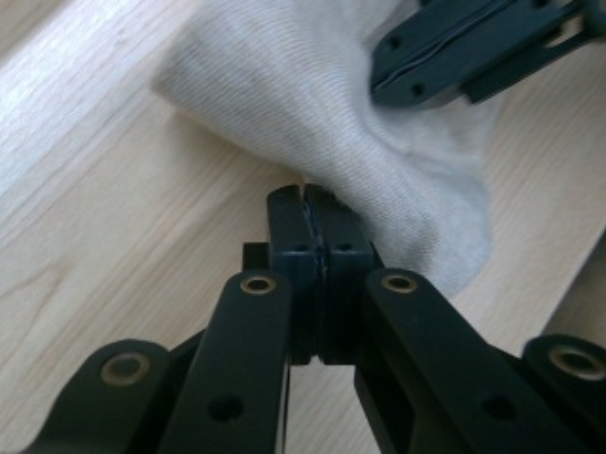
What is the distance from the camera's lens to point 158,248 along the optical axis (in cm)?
10.4

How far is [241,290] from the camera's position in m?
0.063

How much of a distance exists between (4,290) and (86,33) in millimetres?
67

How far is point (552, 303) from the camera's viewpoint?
141 millimetres

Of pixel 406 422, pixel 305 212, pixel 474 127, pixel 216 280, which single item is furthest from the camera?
pixel 474 127

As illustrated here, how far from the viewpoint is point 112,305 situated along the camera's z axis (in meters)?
0.099

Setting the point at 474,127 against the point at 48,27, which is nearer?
the point at 48,27

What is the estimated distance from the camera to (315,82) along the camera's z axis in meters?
0.085

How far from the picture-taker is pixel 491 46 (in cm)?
8.5

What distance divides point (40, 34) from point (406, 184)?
95mm

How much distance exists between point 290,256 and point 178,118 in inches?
2.35

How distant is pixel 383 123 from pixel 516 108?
0.222 ft

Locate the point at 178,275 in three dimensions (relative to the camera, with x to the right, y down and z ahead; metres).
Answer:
(-0.032, 0.013, 0.105)

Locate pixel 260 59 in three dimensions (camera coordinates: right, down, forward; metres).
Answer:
(-0.009, -0.034, 0.083)

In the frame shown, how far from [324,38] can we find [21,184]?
0.079 m

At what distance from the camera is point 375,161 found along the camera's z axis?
0.266 ft

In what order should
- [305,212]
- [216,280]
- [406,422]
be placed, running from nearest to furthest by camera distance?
[406,422] → [305,212] → [216,280]

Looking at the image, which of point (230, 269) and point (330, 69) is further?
point (230, 269)

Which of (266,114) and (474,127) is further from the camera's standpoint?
(474,127)

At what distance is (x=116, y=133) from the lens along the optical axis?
0.102m

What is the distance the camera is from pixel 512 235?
0.137m

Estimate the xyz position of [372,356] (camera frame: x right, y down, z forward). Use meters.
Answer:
(0.011, 0.022, 0.070)

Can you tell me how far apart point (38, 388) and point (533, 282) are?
147 millimetres
